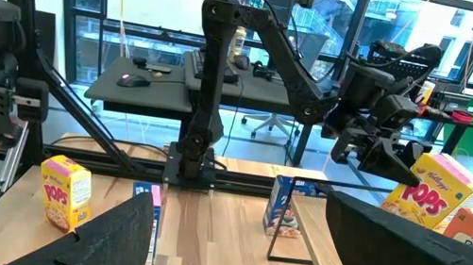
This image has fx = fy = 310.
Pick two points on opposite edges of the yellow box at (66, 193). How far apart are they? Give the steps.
Real span ≈ 8.4 cm
Edges: (44, 195), (91, 192)
Apparent span = √((91 - 44)² + (195 - 192)²) = 47 px
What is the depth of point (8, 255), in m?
0.475
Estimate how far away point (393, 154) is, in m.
0.437
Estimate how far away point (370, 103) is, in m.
0.508
